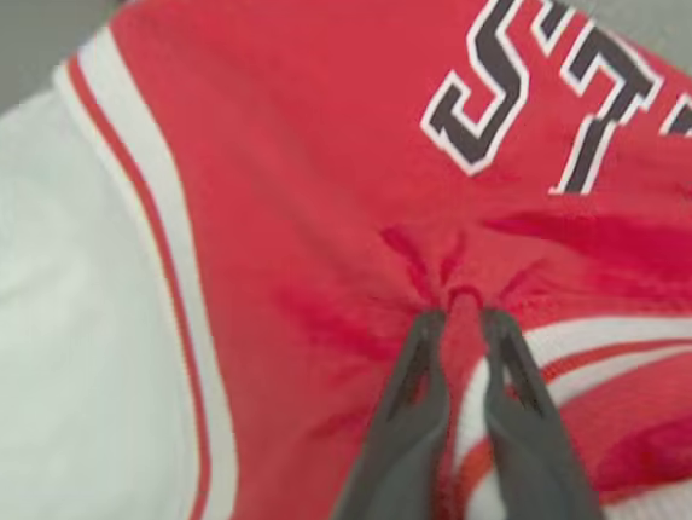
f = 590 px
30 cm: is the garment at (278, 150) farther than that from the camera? nope
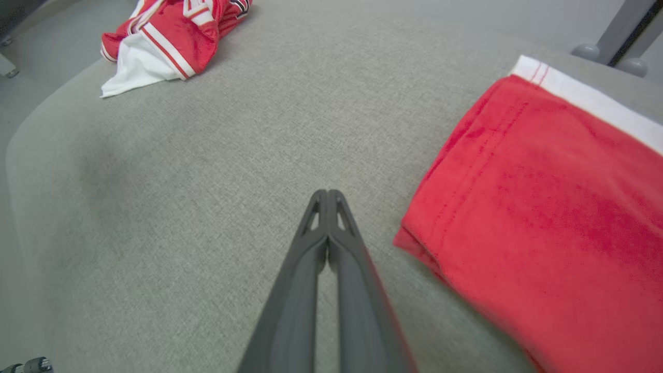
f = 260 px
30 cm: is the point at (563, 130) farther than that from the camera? nope
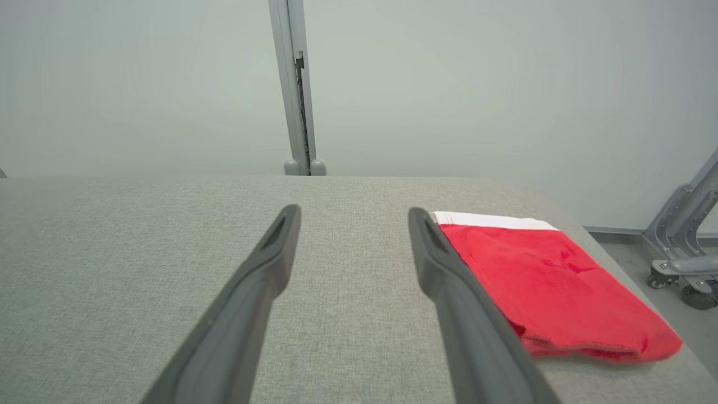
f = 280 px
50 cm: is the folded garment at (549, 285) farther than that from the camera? nope
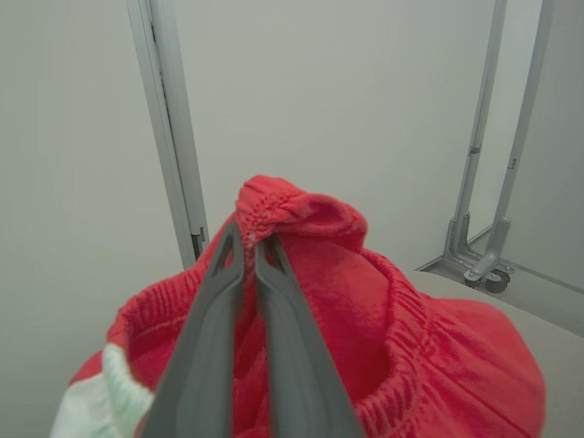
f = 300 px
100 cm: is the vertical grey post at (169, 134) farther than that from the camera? nope
